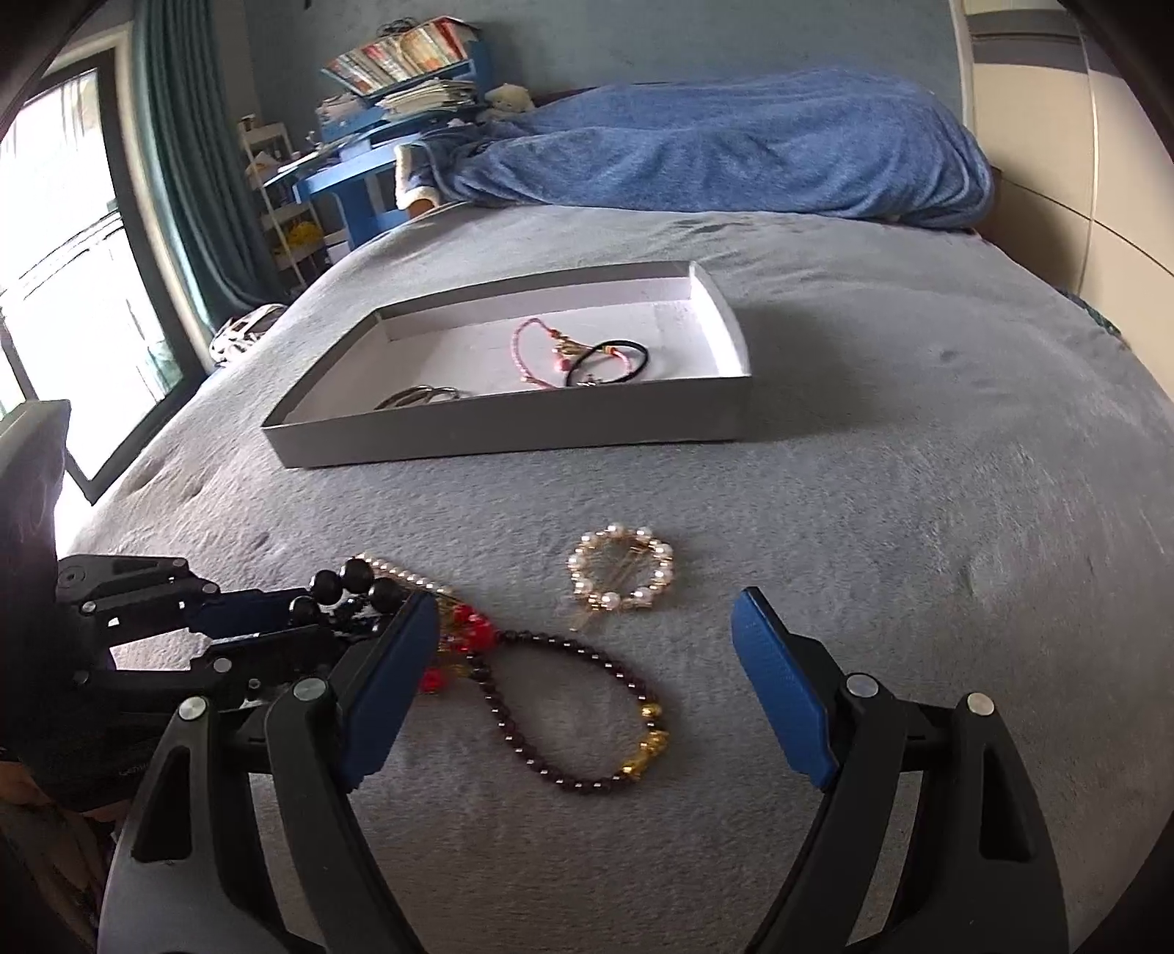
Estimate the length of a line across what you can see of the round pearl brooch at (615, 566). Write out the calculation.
Real size ≈ 4.0 cm
Opposite edges: (568, 569), (673, 564)
Apparent size = √((673 − 568)² + (569 − 564)²) = 105 px
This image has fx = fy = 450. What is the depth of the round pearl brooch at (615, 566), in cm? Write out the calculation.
Distance = focal length × real size / apparent size = 450 × 4.0 / 105 = 17.1 cm
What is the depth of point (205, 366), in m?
1.487
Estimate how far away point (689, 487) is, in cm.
20.1
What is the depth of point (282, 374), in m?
0.388
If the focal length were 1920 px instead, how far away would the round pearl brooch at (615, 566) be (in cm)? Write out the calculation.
Distance = focal length × real size / apparent size = 1920 × 4.0 / 105 = 73.1 cm
